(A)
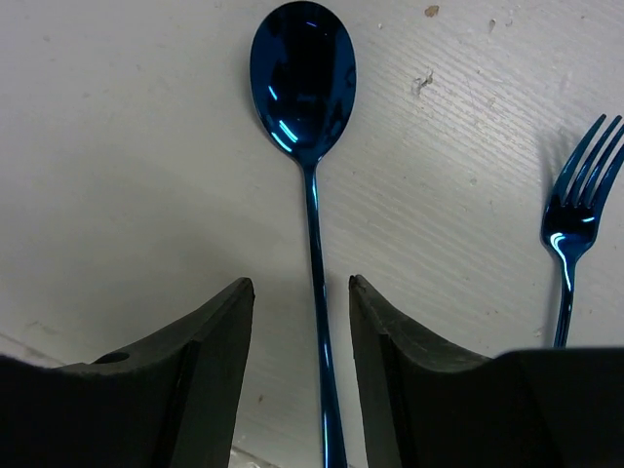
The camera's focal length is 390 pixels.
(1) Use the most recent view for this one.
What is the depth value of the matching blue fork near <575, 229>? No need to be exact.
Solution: Its depth is about 16 centimeters.
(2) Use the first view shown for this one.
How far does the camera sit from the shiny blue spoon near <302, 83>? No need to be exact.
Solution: The camera is 14 centimeters from the shiny blue spoon near <302, 83>.
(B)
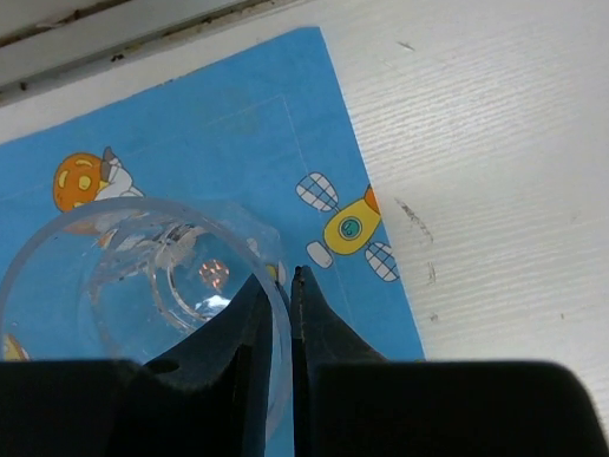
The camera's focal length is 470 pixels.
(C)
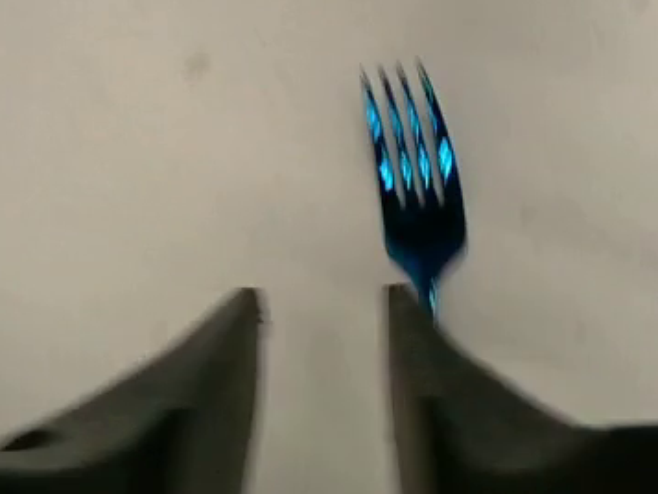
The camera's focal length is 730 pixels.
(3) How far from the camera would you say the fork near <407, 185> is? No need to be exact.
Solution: The fork near <407, 185> sits about 20 centimeters away.
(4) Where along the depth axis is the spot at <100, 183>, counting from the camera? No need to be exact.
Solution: About 24 centimeters.
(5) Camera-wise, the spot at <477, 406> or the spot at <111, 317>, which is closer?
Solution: The spot at <477, 406>, I think.
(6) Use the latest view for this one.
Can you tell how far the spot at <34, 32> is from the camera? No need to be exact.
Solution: The spot at <34, 32> sits about 25 centimeters away.
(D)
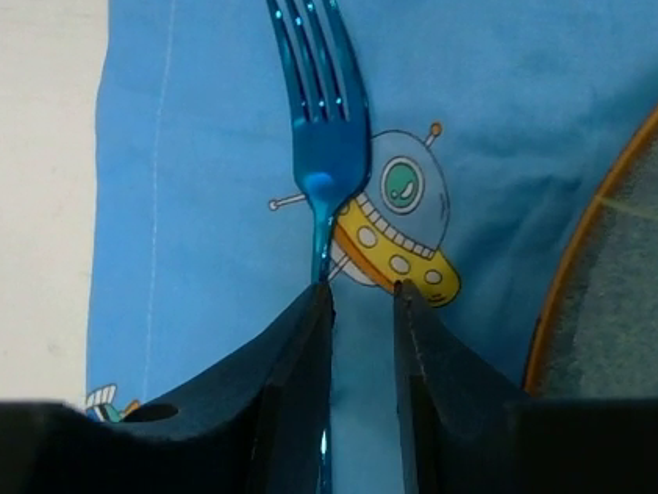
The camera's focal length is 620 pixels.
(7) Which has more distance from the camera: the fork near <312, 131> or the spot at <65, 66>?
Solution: The farther one is the spot at <65, 66>.
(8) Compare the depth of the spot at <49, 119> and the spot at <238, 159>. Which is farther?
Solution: The spot at <49, 119> is further.
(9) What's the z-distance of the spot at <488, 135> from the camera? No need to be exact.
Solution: It's roughly 13 centimeters from the lens.
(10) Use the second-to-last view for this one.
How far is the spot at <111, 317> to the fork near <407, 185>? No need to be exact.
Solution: Roughly 11 centimeters.
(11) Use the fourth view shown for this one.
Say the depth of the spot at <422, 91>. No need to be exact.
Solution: Around 14 centimeters.
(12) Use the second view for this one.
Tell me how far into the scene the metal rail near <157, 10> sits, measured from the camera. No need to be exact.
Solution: About 24 centimeters.
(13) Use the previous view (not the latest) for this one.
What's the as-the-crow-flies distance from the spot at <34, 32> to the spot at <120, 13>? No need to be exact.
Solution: Close to 4 centimeters.
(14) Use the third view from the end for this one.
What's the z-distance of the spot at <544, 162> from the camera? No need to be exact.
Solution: Looks like 23 centimeters.
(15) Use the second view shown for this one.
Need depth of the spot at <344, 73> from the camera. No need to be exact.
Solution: The spot at <344, 73> sits about 23 centimeters away.
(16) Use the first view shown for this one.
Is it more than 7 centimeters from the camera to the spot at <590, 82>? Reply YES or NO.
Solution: YES.
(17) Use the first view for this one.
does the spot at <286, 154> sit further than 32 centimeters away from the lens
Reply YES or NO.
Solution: NO.
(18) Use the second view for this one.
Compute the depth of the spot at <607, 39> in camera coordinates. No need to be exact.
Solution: 22 centimeters.
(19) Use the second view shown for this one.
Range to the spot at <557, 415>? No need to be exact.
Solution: The depth is 3 centimeters.
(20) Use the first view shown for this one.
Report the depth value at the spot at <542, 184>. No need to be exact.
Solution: I'd say 16 centimeters.
